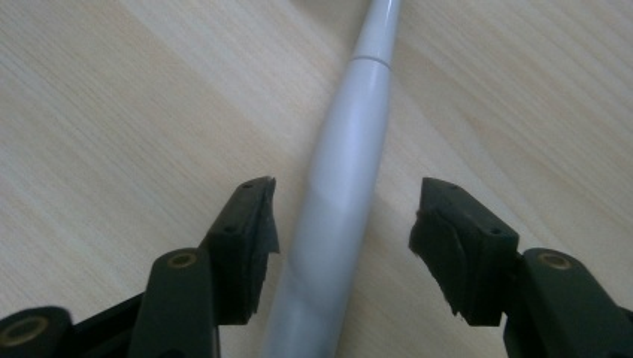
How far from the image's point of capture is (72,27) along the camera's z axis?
134mm

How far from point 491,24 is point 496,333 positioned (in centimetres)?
13.3

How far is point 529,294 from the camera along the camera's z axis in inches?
2.39

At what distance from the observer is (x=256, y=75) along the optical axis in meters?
0.137

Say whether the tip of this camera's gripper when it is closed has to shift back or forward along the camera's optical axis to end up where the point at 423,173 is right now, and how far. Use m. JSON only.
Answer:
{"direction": "forward", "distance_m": 0.025}

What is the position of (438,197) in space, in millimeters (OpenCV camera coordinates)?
(33, 5, 88)

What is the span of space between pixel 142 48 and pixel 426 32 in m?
0.122

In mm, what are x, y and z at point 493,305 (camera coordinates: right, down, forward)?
(40, 28, 72)

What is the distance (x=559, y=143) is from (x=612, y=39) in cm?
5.6

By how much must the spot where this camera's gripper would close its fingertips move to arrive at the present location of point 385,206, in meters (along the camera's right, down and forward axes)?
(0.020, 0.005, 0.023)

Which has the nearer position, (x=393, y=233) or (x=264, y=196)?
(x=264, y=196)

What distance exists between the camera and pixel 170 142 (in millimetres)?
133

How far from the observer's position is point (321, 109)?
0.450 feet

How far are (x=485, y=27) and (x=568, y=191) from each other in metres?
0.081

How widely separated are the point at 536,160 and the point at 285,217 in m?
0.112

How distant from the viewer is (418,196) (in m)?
0.137

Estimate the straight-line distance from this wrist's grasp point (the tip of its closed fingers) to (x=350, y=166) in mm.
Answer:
13

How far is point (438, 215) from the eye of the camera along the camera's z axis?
86 mm

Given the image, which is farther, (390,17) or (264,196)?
(390,17)

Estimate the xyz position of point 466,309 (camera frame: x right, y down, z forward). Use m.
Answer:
(0.035, 0.030, 0.074)

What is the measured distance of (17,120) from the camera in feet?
0.425

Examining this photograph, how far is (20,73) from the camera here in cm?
13.1

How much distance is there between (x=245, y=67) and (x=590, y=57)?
6.08 inches

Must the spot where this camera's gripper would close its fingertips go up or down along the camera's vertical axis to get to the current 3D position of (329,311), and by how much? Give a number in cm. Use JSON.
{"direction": "down", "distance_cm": 3.9}

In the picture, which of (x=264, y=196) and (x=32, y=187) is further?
(x=32, y=187)
